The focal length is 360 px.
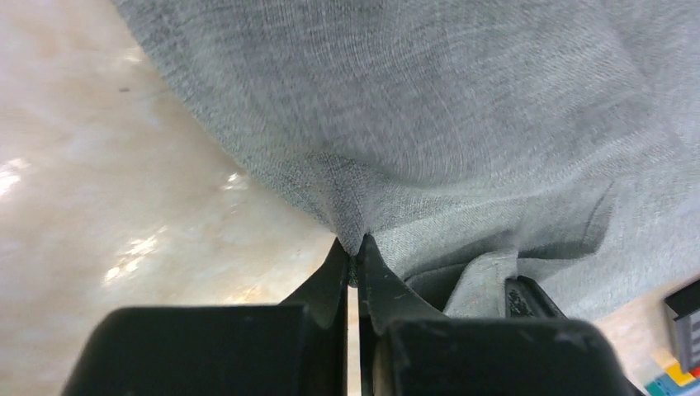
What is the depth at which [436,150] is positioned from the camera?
13.8 cm

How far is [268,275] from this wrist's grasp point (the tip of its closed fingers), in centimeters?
4.6

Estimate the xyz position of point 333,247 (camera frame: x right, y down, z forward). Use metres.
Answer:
(-0.008, 0.018, 0.128)

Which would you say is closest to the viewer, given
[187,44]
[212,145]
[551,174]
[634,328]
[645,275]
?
[187,44]

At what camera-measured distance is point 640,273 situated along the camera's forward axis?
26.1 cm

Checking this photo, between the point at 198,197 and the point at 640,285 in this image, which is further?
the point at 640,285

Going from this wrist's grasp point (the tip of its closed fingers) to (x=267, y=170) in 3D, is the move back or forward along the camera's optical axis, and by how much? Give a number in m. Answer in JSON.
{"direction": "back", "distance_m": 0.023}

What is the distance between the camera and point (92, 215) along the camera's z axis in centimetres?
12.0

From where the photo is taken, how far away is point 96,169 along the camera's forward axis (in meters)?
0.110

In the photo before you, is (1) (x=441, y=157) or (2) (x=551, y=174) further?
(2) (x=551, y=174)

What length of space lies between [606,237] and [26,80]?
0.274 meters

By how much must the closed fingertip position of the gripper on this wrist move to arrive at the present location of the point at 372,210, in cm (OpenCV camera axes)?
(0.7, -1.4, 0.0)

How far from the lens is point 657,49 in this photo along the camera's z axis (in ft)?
0.473

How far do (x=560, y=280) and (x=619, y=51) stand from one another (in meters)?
0.142

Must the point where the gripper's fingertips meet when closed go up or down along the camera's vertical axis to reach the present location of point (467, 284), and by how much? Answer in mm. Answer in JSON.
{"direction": "down", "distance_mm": 28}

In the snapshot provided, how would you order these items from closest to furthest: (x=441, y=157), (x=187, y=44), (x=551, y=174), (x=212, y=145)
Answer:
(x=187, y=44) < (x=212, y=145) < (x=441, y=157) < (x=551, y=174)

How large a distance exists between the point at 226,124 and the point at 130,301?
0.095 m

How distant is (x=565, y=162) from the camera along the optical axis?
0.163 m

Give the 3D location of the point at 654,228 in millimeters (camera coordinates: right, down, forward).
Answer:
(198, 20, 234)

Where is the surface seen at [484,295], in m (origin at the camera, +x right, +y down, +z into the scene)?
(0.073, 0.056, 0.202)

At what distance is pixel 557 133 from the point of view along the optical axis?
0.155 metres

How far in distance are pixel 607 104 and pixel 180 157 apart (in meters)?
0.174

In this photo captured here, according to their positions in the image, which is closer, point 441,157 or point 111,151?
point 111,151

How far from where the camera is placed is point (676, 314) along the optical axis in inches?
13.31

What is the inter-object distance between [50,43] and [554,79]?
0.532 ft

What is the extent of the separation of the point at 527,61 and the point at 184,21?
11.5 cm

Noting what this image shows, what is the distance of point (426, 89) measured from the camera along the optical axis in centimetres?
12.7
